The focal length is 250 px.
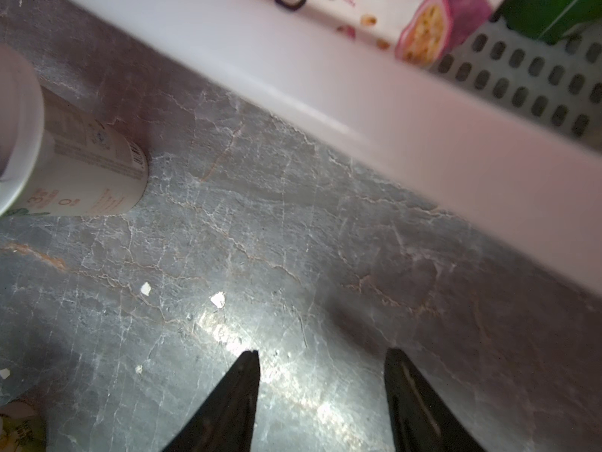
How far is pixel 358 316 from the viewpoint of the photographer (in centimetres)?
13.2

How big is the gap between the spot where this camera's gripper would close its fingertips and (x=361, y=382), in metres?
0.049

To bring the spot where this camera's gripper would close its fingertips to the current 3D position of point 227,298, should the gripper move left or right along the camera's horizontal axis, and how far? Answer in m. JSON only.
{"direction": "left", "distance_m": 0.049}

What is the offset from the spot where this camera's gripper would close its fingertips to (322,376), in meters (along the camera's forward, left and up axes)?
(0.039, -0.004, -0.025)

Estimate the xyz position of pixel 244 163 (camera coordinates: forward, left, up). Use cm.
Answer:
(15.4, 3.3, 3.5)

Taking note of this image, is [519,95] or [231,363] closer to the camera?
[519,95]

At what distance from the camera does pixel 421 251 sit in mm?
127

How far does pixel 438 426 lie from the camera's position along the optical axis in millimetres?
61

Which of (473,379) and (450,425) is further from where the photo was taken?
(473,379)

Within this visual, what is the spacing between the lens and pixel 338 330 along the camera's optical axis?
0.134 m

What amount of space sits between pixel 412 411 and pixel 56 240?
22.8 cm

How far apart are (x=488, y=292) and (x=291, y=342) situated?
0.103 metres

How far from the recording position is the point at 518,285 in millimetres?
116

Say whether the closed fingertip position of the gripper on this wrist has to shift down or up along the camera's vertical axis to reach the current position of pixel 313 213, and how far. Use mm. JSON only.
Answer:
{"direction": "up", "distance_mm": 56}

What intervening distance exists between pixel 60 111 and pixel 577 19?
0.223 meters

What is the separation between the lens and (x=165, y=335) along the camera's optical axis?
0.158 m

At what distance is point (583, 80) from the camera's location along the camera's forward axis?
0.109 metres

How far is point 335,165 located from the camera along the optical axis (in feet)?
0.461

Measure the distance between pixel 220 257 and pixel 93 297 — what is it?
0.090m

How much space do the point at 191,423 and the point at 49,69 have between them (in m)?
0.251

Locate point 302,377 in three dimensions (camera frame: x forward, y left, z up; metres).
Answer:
(0.137, -0.001, -0.075)

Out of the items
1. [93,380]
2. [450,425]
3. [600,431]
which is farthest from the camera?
[93,380]

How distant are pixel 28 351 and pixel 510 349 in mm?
285

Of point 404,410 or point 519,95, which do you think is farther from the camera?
point 519,95

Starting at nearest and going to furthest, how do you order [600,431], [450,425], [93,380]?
1. [450,425]
2. [600,431]
3. [93,380]

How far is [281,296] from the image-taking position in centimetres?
14.3

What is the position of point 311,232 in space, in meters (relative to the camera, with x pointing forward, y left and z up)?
(0.141, -0.006, -0.003)
